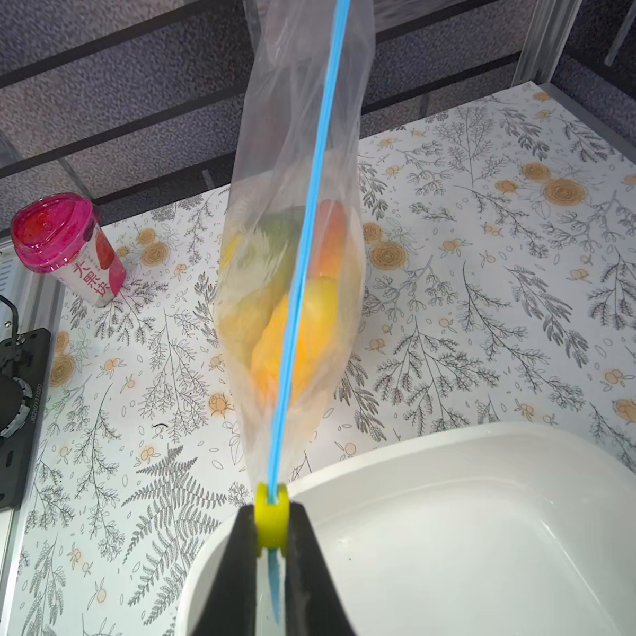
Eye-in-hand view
Estimate how far from the lens the pink-lidded cup @ (61, 244) is. Answer: 14.7 inches.
Can you estimate how wide the pink-lidded cup @ (61, 244) actually is? Answer: 3.2 inches.
